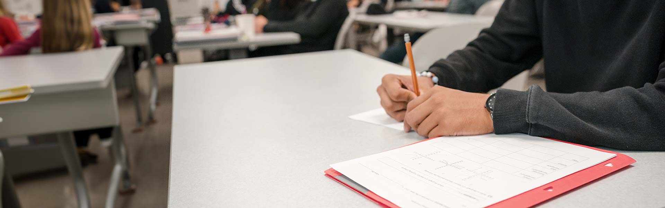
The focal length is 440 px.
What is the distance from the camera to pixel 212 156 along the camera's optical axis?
2.15 feet

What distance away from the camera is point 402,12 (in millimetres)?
3699

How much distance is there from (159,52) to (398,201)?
6292mm

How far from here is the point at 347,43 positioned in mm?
3668

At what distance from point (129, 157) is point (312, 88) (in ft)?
6.37

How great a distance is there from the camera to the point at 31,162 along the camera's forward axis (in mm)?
2270

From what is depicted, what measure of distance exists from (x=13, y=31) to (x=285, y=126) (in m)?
2.45

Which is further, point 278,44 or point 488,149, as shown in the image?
point 278,44

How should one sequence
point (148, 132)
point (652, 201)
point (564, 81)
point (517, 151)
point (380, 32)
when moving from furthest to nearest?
point (380, 32) → point (148, 132) → point (564, 81) → point (517, 151) → point (652, 201)

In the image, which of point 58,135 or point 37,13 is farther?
point 37,13

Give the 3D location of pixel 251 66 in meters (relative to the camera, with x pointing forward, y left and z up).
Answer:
(1.45, 0.27, 0.12)

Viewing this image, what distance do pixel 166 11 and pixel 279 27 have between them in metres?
3.96

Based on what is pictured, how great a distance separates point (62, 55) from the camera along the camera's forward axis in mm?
1945

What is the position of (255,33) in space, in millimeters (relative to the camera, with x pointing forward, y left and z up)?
(2734, 482, 437)

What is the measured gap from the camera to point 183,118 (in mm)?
868

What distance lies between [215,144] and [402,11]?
325 centimetres

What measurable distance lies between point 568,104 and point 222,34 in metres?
1.96

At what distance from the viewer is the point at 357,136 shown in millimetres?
720

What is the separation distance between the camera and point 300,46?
112 inches

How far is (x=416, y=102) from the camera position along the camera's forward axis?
696 mm

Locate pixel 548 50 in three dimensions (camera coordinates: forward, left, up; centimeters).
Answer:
(101, -49, 12)

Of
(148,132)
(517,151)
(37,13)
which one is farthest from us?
(37,13)

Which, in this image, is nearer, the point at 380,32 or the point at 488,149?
the point at 488,149
